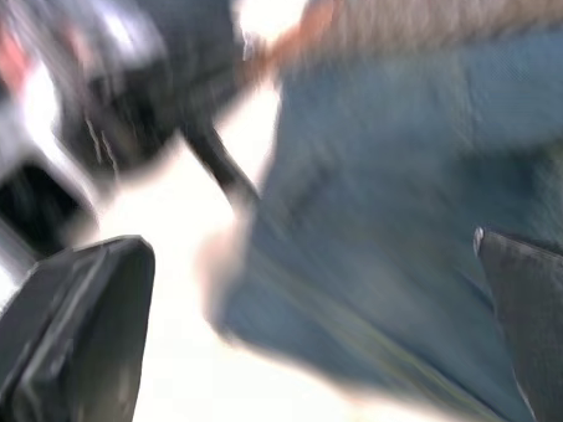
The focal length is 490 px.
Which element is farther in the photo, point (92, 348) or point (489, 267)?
point (489, 267)

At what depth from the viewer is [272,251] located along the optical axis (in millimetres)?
290

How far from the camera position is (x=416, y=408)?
0.173 metres

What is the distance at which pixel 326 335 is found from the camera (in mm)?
226

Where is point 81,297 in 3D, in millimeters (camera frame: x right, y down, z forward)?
(-27, 12, 66)

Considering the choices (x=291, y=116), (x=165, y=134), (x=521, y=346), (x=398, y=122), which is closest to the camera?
(x=521, y=346)

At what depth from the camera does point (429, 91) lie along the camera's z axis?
0.239m

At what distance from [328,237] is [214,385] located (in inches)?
4.09

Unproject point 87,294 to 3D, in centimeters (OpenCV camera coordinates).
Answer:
(-2.7, 1.2, 6.7)

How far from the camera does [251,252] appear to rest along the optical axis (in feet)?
1.000

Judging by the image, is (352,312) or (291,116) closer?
(352,312)

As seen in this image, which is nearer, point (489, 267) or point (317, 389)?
point (489, 267)

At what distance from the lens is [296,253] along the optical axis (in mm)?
273

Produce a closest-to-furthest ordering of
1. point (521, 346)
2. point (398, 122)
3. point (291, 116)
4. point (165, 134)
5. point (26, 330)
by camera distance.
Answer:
point (26, 330) → point (521, 346) → point (165, 134) → point (398, 122) → point (291, 116)

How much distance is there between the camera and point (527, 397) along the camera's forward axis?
8.1cm

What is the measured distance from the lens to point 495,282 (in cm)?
9.4

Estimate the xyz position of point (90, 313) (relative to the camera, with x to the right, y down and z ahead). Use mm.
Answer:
(-25, 14, 65)

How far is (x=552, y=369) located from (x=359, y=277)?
158 mm

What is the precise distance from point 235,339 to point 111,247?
208 mm

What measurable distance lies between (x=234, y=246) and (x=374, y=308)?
0.433 feet

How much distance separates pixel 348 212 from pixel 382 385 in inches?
3.73

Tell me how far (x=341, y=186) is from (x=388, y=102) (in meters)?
0.053

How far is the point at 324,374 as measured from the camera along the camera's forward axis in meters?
0.214
